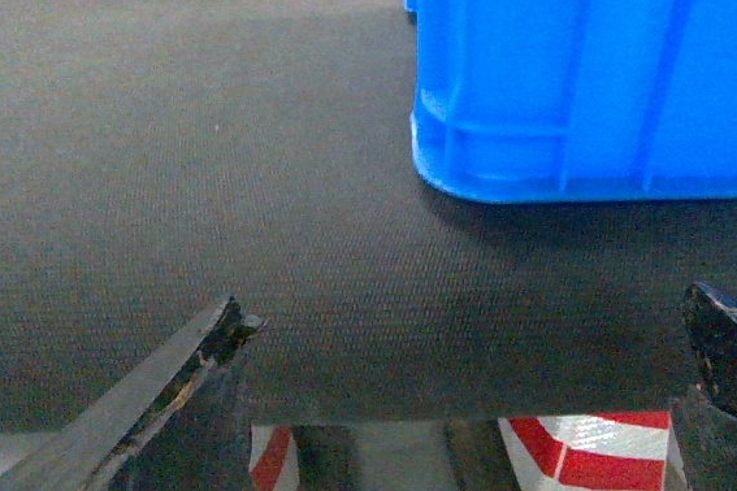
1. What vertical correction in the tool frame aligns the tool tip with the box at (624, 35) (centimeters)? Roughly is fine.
3 centimetres up
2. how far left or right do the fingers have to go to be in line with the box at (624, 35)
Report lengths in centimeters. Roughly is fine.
6 centimetres to the right
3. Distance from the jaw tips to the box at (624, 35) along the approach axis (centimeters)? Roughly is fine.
9 centimetres
